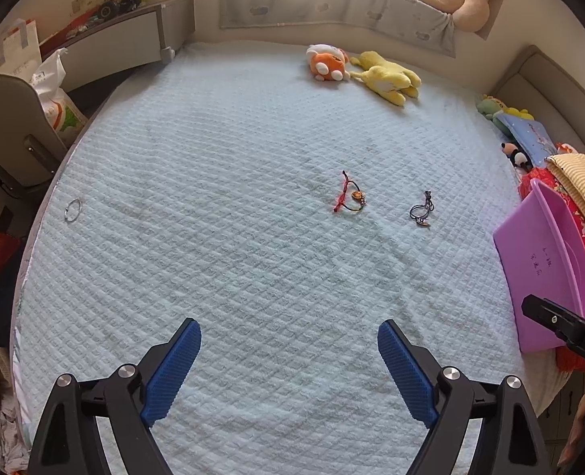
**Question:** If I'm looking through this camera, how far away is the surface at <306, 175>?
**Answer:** About 0.436 m

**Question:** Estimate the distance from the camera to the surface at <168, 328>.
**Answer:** About 0.281 m

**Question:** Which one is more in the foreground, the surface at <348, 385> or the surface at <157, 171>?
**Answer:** The surface at <348, 385>

